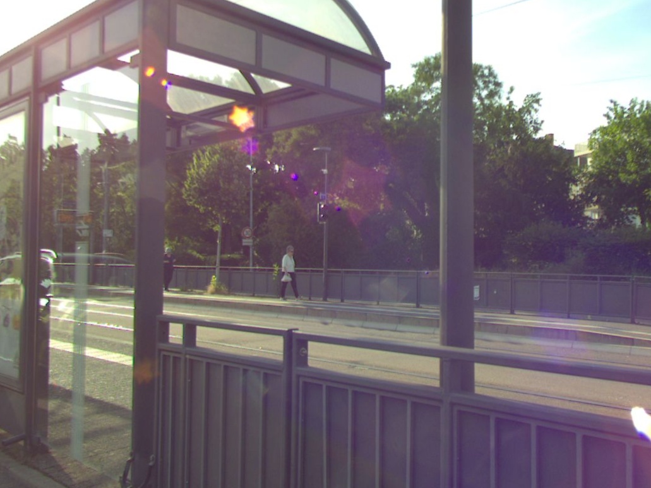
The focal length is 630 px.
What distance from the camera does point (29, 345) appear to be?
9.14m

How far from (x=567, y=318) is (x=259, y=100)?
35.2ft

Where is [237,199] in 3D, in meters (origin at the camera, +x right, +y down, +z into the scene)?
(-2.98, -1.46, 21.80)

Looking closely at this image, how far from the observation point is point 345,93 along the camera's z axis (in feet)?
13.5

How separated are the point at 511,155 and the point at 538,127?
10515 millimetres

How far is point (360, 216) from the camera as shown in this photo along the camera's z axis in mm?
34713

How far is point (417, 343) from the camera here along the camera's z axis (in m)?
11.6

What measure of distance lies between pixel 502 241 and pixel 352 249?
7975 mm

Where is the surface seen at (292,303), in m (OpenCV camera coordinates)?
(-0.91, 1.68, 18.23)

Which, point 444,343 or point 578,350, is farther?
point 444,343

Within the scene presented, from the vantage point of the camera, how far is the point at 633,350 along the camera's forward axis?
9.87 m

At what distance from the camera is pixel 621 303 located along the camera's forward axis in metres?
12.8

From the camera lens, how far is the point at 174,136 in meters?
6.36

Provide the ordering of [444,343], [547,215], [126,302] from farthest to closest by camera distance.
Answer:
[547,215] → [126,302] → [444,343]

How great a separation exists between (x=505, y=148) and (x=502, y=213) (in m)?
10.1

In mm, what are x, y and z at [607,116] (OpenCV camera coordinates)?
(14363, -6321, 30944)

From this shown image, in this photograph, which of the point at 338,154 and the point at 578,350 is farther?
the point at 338,154

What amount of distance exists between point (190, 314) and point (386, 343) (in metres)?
8.37

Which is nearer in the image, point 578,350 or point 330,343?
point 578,350

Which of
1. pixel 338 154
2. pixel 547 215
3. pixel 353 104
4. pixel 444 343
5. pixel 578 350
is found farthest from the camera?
pixel 547 215

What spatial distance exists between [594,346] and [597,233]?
18616 millimetres

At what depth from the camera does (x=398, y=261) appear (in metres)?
32.1

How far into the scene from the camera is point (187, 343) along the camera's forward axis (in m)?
11.9
